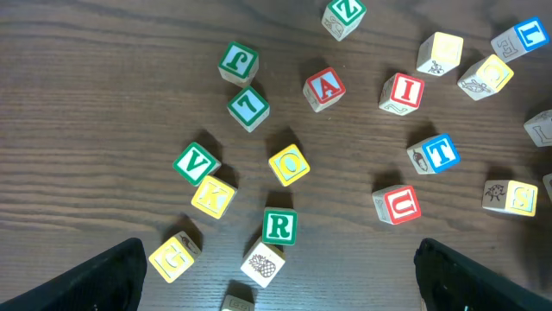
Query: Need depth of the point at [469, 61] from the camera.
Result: 31.0 centimeters
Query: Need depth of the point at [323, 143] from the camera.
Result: 29.3 centimeters
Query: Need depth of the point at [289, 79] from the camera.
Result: 29.8 centimeters
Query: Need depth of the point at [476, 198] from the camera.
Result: 29.5 centimeters
